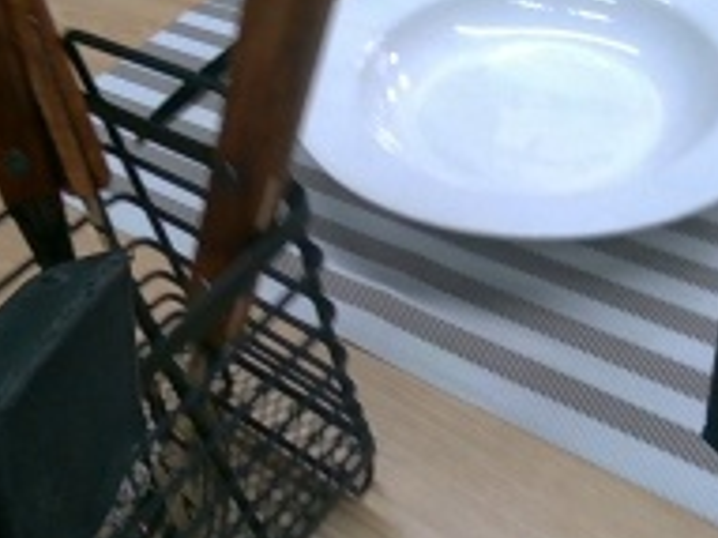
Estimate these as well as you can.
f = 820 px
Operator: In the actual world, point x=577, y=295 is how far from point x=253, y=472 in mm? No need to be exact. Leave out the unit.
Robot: 131
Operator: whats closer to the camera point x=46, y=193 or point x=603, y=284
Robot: point x=46, y=193
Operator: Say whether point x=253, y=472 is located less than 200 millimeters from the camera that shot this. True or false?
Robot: false
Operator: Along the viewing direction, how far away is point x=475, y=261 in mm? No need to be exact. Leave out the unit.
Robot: 315
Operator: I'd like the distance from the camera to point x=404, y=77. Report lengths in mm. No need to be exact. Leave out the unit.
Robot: 380
